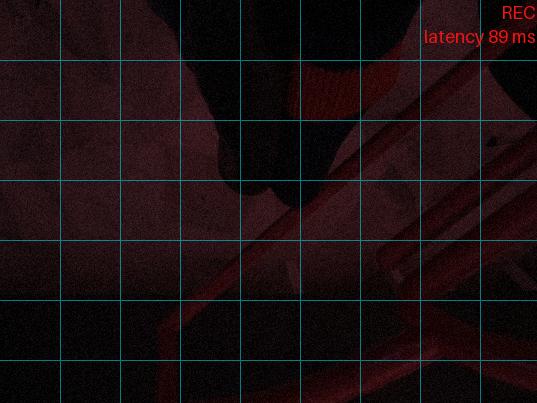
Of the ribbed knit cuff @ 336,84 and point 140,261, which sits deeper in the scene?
point 140,261
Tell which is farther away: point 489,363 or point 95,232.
point 95,232
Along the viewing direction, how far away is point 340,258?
120.3cm
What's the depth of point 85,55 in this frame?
59.5cm
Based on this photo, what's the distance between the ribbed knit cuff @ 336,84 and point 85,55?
67.8cm
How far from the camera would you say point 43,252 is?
97.2cm
